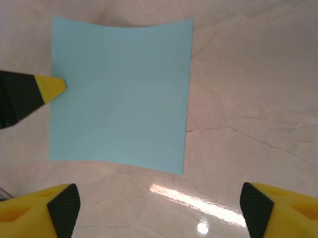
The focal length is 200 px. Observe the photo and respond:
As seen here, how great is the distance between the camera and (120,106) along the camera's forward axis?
293mm

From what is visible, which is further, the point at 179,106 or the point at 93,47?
the point at 93,47

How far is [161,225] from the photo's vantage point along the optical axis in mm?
255

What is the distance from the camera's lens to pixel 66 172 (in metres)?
0.371

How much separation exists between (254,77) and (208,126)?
0.070 m

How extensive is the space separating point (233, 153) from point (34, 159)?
43.1 cm

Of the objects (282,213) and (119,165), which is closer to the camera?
(282,213)

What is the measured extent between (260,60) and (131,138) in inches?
7.45

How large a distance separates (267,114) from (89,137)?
0.795ft

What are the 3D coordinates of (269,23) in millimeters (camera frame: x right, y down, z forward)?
(111, -95, 191)

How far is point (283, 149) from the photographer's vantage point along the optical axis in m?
0.183

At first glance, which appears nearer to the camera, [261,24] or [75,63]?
[261,24]

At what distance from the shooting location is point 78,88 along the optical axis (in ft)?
0.924

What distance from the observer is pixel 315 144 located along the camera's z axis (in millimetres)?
171

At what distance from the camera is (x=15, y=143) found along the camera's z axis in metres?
0.492

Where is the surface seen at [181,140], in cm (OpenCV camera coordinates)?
(3.0, 2.6, 24.1)

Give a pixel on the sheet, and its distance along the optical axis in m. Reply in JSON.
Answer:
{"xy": [119, 94], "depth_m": 0.291}

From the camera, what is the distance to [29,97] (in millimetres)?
225
